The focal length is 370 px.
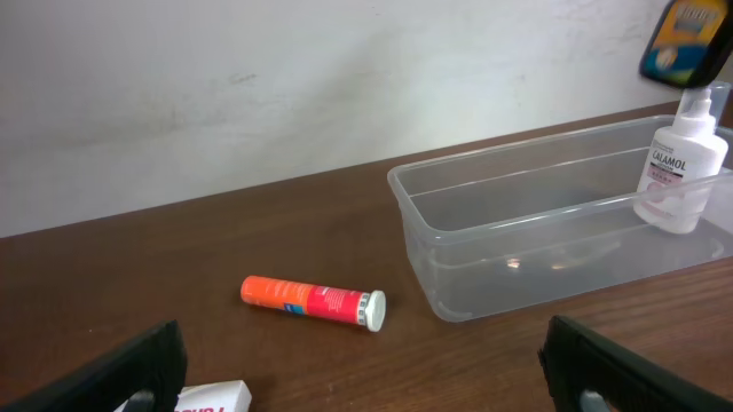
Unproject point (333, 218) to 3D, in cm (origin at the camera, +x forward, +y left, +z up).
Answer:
(50.0, 4.5, -1.5)

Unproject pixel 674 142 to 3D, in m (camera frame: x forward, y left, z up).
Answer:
(0.326, -0.272, 0.057)

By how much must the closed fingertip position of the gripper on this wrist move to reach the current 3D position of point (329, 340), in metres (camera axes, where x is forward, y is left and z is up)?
(0.224, 0.032, -0.081)

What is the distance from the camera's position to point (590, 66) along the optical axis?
25.88 inches

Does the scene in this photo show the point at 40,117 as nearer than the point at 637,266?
No

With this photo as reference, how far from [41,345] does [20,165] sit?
0.333 meters

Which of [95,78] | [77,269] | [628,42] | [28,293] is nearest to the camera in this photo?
[28,293]

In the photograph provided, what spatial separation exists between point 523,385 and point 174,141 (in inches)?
22.23

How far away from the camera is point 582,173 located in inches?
15.69

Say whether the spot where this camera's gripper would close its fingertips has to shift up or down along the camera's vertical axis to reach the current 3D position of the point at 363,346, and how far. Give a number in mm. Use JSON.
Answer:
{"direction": "down", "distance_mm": 82}

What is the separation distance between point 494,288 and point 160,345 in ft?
0.850

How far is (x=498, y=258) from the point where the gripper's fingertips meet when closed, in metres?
0.205

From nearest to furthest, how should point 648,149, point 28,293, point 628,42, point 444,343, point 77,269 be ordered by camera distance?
1. point 444,343
2. point 648,149
3. point 28,293
4. point 77,269
5. point 628,42

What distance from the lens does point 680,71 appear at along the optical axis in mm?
285

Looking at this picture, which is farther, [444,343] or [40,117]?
[40,117]

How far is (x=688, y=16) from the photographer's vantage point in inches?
10.83

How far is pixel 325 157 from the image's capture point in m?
0.637

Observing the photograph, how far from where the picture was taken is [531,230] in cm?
26.5

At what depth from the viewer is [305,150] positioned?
62.4cm

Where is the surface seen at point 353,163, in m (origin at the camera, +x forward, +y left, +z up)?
(0.652, 0.025, 0.077)

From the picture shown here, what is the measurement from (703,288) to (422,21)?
0.481 m

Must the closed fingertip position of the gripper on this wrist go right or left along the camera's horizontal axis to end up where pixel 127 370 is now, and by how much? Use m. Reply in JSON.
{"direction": "left", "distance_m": 0.046}

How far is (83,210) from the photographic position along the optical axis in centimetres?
59.4

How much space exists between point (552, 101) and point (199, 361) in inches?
26.85

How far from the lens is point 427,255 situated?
0.274 m

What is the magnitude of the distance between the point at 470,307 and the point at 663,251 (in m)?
0.173

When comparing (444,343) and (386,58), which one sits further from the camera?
(386,58)
